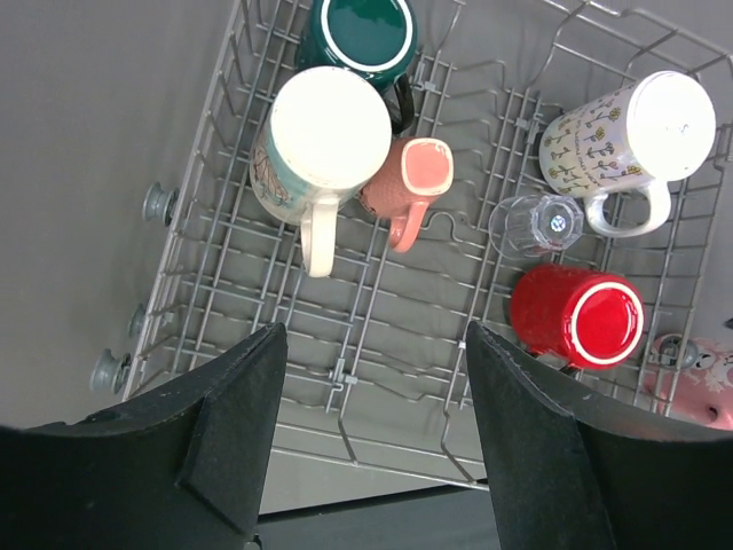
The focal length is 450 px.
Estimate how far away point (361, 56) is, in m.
0.326
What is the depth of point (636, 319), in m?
0.378
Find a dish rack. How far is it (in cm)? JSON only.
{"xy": [378, 390], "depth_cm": 43.5}
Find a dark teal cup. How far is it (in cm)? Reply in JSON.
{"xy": [368, 37], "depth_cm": 32.7}
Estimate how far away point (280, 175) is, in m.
0.284
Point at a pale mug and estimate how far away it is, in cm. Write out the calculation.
Position in the image: (645, 136)
Edge pixels: (607, 95), (666, 220)
Span in pixels = sqrt((666 - 607)**2 + (220 - 95)**2) = 138 px
Real span ~ 11.6 cm
Distance = focal length * real span / span in pixels = 450 * 11.6 / 138 = 37.8 cm
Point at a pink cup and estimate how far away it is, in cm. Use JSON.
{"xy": [416, 172], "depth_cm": 33.6}
